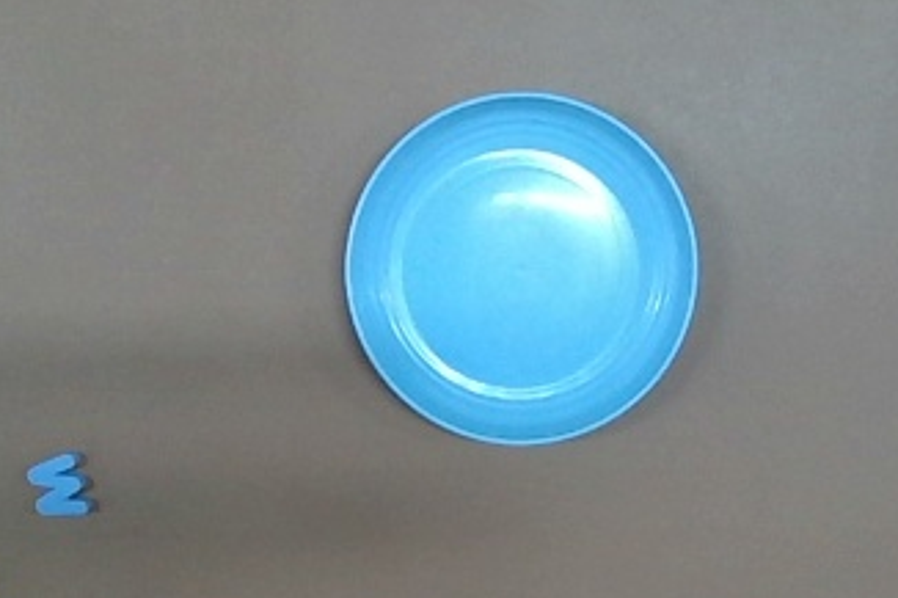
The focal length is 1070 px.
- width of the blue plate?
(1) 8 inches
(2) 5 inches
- (1) 8 inches
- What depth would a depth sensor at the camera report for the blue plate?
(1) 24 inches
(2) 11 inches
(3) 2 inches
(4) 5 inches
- (1) 24 inches
